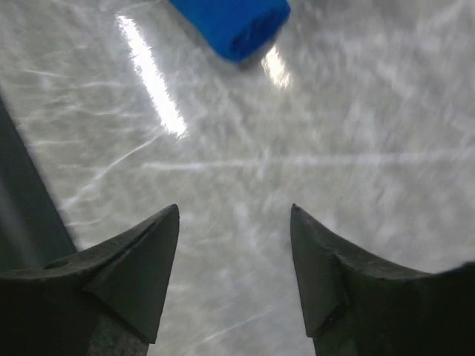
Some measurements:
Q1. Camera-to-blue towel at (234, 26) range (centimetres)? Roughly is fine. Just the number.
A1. 21

